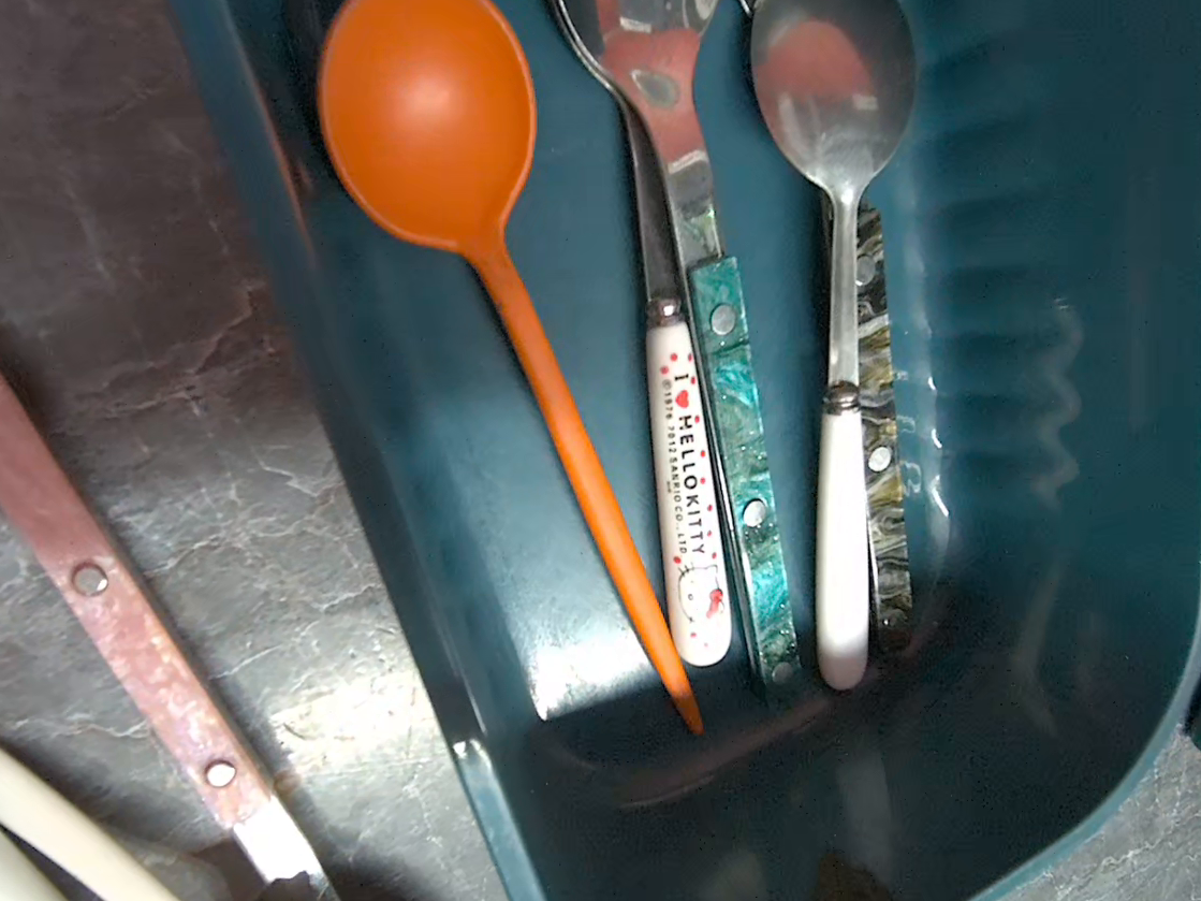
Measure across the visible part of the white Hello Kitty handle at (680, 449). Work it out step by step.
True span ≈ 8.5 cm
Edges: (663, 306), (706, 665)
Apparent span = √((706 − 663)² + (665 − 306)²) = 362 px
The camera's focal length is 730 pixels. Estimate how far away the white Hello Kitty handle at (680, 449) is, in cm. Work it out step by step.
Depth = focal length × true span ÷ apparent span = 730 × 8.5 ÷ 362 = 17.1 cm
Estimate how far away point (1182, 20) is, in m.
0.129
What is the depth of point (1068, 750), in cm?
17.5
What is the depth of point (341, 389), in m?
0.093
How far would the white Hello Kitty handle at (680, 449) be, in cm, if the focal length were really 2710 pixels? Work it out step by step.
Depth = focal length × true span ÷ apparent span = 2710 × 8.5 ÷ 362 = 63.6 cm
